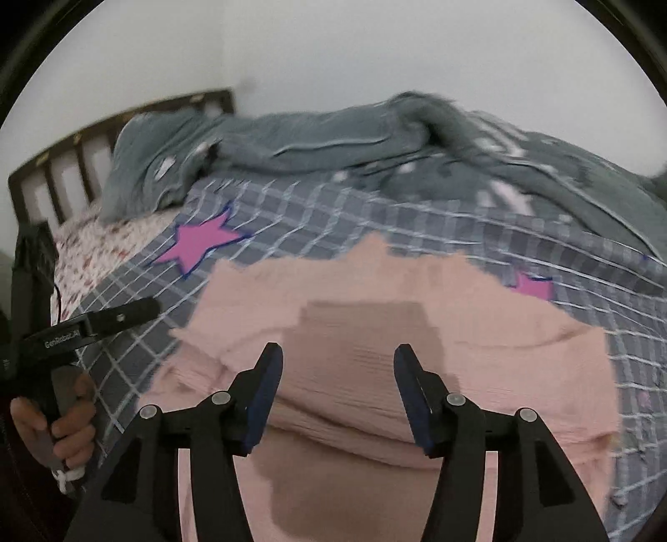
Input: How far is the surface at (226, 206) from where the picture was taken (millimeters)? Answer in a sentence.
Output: The surface at (226, 206) appears at a camera distance of 406mm.
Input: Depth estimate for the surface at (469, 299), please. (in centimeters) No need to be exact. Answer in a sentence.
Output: Seen from the camera, the surface at (469, 299) lies at a depth of 23cm.
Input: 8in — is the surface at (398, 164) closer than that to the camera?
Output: No
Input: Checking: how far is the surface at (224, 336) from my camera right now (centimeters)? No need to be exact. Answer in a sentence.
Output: In this image, the depth of the surface at (224, 336) is roughly 20cm.
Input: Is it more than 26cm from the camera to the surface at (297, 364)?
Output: No
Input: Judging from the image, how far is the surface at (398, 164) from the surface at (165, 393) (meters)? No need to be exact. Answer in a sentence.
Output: The real-world distance between the surface at (398, 164) and the surface at (165, 393) is approximately 0.41m.
